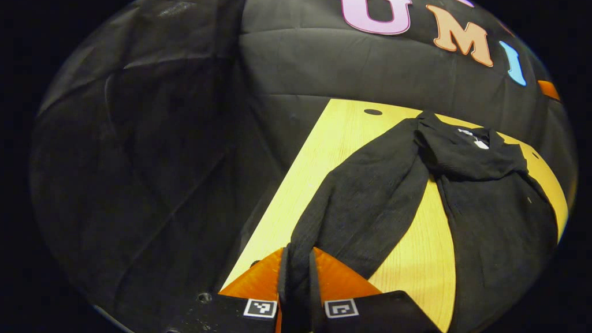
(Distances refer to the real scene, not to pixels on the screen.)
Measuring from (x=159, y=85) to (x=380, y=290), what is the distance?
489mm

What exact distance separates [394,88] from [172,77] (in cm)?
70.6

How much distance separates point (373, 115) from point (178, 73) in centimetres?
49.8

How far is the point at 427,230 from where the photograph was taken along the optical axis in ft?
0.464

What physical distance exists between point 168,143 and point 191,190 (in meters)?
0.150

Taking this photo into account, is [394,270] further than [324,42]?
No

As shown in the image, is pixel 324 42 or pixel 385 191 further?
pixel 324 42

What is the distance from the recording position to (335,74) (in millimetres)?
615

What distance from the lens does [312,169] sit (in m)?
0.225

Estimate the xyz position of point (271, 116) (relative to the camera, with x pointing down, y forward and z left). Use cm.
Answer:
(-25.6, 79.6, 11.2)

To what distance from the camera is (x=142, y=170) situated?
0.260 metres

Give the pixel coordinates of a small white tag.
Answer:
(481, 143)

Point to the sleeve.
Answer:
(360, 206)

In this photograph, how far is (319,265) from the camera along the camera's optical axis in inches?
4.00

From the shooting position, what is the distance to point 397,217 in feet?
0.510

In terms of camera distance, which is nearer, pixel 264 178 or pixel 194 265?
pixel 194 265

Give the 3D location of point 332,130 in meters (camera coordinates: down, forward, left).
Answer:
(-0.077, 0.336, -0.069)

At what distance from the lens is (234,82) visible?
0.612 metres

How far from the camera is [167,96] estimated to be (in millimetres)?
298

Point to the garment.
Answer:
(498, 217)
